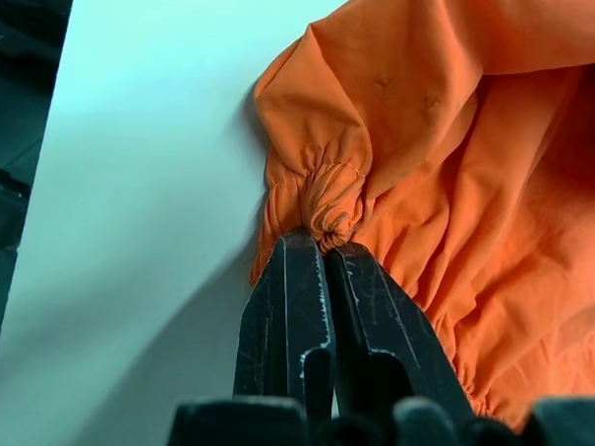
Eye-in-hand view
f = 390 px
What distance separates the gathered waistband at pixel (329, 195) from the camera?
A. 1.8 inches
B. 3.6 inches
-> B.
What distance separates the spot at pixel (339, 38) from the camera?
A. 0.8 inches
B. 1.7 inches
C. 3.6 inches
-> C.
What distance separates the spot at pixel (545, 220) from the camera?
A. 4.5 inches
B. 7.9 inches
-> A.
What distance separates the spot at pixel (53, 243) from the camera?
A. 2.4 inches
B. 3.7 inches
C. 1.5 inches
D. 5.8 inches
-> B.
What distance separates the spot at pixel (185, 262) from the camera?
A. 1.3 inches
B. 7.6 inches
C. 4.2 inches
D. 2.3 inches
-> C.
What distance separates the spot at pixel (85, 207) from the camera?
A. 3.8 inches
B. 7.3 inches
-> A.
